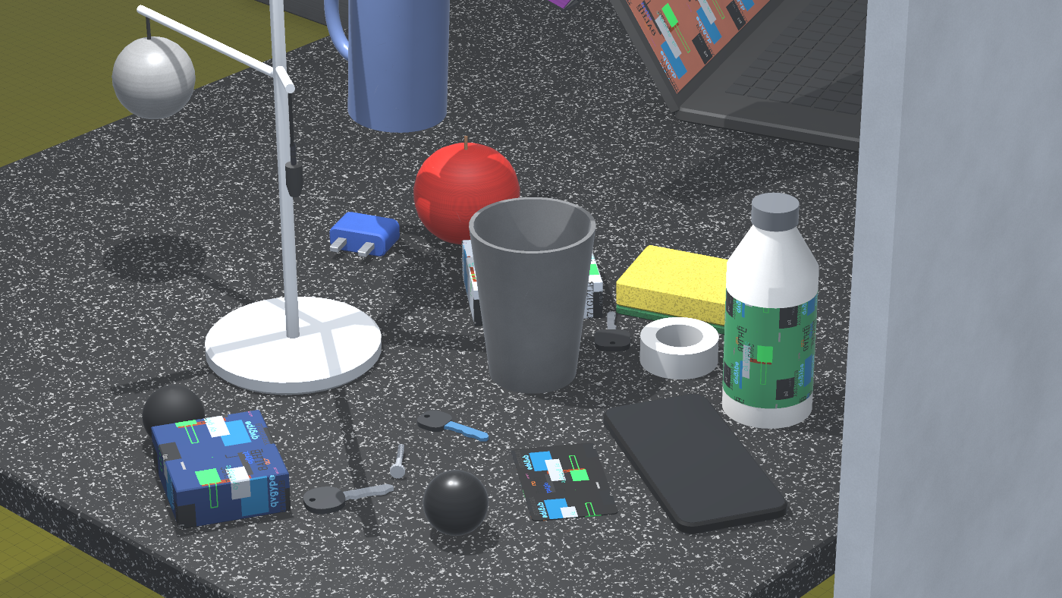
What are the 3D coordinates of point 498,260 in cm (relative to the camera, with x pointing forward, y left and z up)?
(177.5, 2.1, 2.5)

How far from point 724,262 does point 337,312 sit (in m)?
0.275

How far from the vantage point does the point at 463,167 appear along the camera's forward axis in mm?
1982

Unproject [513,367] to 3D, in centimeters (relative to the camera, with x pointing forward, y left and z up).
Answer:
(181.8, 1.2, -4.5)

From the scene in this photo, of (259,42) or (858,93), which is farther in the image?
(259,42)

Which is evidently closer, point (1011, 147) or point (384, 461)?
point (1011, 147)

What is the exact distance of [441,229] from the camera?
78.45 inches

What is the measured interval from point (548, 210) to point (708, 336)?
13.8 centimetres

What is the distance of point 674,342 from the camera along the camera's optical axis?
187.8 cm

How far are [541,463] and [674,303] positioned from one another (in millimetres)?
207

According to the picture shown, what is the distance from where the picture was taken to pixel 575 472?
1.736 metres

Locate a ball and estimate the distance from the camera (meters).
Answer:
(171, 407), 1.744 meters

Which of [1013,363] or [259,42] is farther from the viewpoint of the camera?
[259,42]

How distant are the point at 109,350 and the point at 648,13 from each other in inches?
22.67

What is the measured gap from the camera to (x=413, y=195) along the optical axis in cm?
201.4

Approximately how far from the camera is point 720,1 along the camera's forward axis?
232.0 cm

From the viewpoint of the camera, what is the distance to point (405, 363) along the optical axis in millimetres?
1863

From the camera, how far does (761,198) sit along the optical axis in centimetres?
174.8
